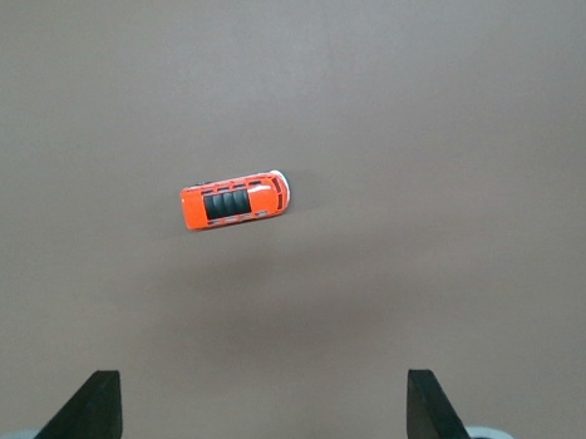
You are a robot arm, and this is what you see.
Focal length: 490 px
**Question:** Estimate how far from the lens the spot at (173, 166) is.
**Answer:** approx. 58.2 centimeters

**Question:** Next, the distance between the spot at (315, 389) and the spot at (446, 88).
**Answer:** approx. 40.8 centimeters

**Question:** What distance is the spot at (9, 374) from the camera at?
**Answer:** approx. 63.1 centimeters

